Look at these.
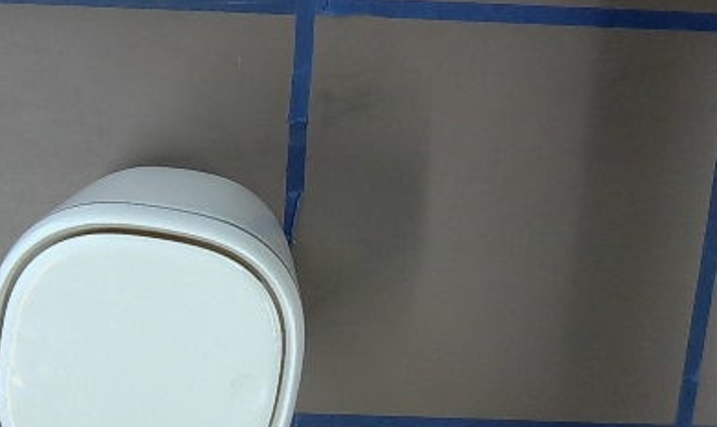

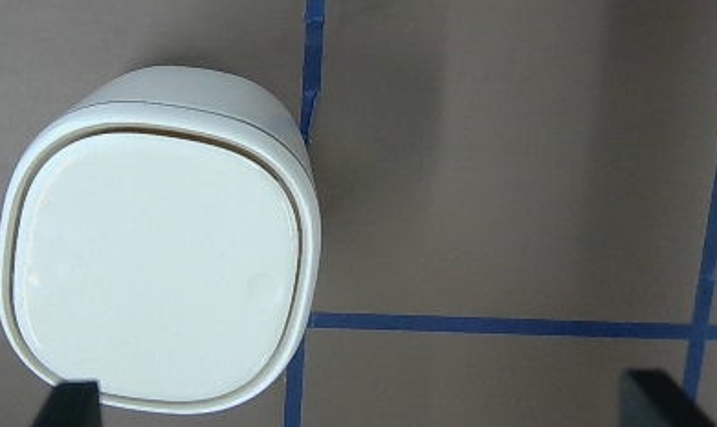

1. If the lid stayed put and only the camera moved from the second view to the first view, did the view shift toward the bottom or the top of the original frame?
The top
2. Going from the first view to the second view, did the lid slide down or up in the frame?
Up
